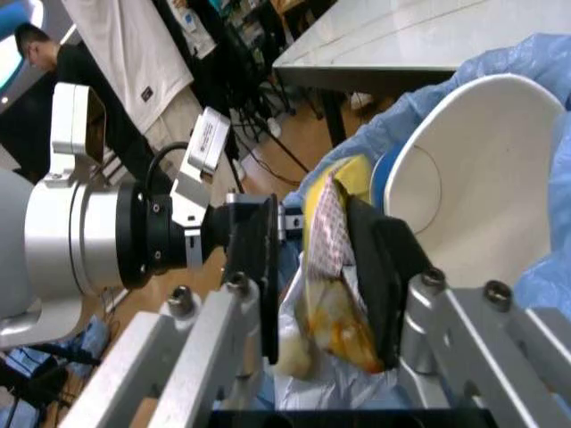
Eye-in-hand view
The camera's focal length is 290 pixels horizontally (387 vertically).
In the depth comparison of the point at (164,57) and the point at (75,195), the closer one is the point at (75,195).
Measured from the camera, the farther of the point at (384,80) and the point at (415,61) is the point at (384,80).
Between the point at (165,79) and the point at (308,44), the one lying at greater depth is the point at (165,79).
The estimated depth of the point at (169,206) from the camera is 268 mm.
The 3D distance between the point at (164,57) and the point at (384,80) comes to 1001 mm.
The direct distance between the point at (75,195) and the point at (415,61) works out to 364 mm.
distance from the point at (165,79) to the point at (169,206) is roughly 1026 mm
